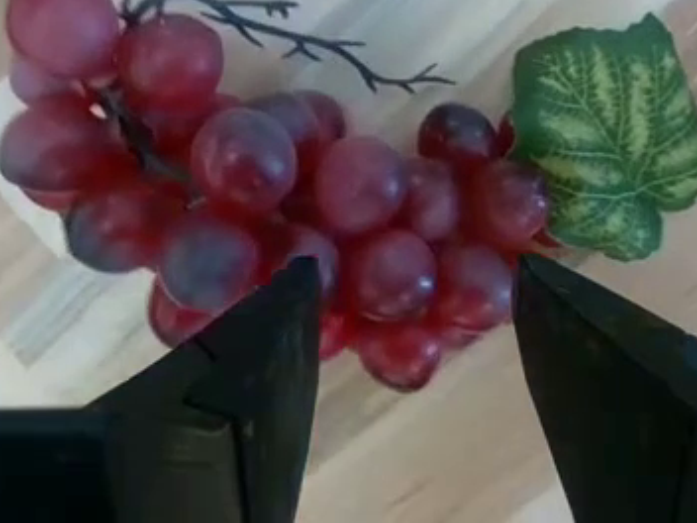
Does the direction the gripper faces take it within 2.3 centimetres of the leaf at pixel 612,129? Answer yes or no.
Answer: no
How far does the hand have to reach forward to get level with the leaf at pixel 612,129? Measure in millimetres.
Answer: 40 millimetres
